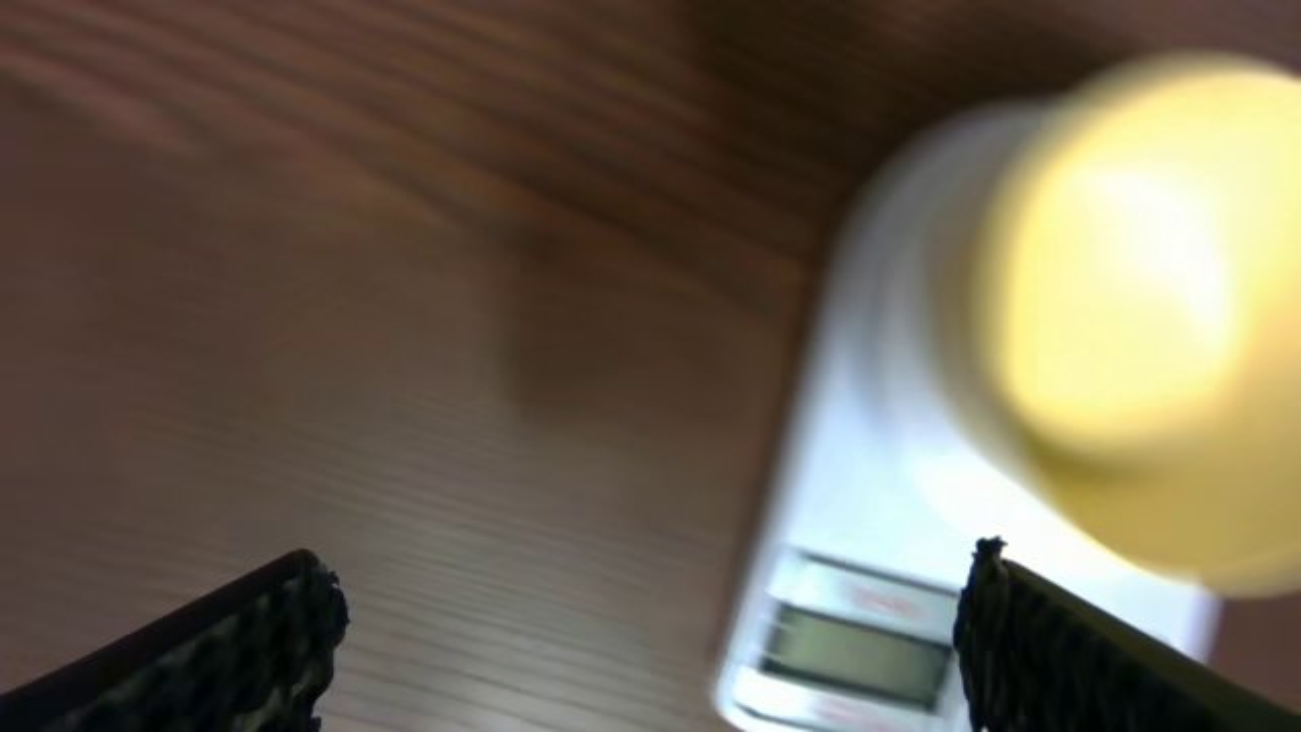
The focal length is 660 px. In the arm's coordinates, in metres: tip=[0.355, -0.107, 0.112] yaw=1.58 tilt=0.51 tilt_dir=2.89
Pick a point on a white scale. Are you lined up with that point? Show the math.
White scale: at (891, 495)
Going straight down, the gripper lands at: (597, 481)
Gap right in the picture ≈ 0.089 m
Gap up in the picture ≈ -0.001 m
Picture right, in the arm's axes = (cos(yaw), sin(yaw)) = (cos(1.58), sin(1.58)) = (-0.009, 1.000)
Picture up, in the arm's axes = (-sin(yaw), cos(yaw)) = (-1.000, -0.009)
Move = gap right × picture right + gap up × picture up = 0.089 × (-0.009, 1.000) + (-0.001) × (-1.000, -0.009) = (0.000, 0.089) m
New position = tip + move = (0.355, -0.107) + (0.000, 0.089) = (0.355, -0.018) m
Distance to move = √(0.000² + 0.089²) = 0.089 m
Lined up (within 0.02 m)? 0.089 ≥ 0.02, so no
